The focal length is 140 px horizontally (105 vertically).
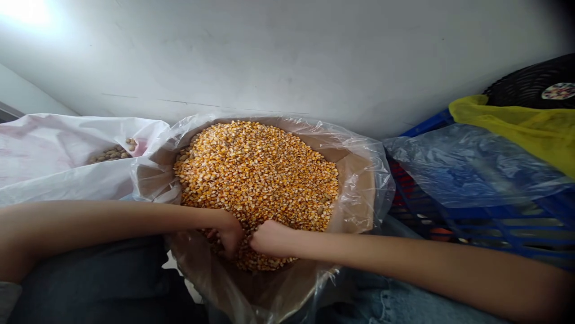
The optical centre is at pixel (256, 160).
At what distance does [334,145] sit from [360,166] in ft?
0.306

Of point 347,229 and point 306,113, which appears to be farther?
point 306,113

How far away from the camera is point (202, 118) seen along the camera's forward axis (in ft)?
1.155

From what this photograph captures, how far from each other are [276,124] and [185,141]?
25.6 cm

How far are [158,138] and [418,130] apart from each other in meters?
0.637

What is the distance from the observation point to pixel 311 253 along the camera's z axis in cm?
20.1

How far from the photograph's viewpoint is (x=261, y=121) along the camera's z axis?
1.308 feet

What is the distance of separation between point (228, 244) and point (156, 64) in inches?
20.13

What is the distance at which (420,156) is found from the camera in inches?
12.37

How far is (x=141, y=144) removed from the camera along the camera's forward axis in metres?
0.461

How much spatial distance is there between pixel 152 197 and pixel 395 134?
67.2 cm

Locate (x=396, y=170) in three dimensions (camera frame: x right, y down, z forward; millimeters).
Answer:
(414, 38, 418)

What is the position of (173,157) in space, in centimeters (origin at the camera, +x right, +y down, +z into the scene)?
(-19.7, -0.9, 33.7)

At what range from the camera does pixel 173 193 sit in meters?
0.282

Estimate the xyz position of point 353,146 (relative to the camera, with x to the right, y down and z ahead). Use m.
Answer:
(0.237, -0.047, 0.345)

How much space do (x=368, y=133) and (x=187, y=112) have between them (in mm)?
577

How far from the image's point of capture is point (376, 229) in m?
0.222

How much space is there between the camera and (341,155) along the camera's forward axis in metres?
0.424

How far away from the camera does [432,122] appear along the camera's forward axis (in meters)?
0.335
